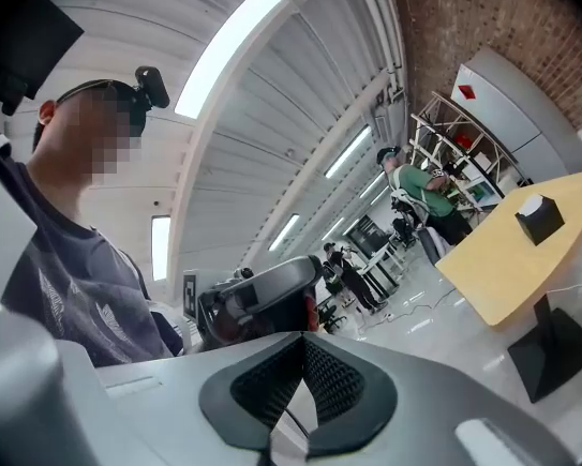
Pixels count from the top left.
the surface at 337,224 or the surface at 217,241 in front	surface at 217,241
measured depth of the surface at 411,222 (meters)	1.47
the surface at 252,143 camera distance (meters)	2.01
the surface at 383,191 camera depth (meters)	4.59
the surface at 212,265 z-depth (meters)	3.53
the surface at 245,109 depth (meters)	1.60
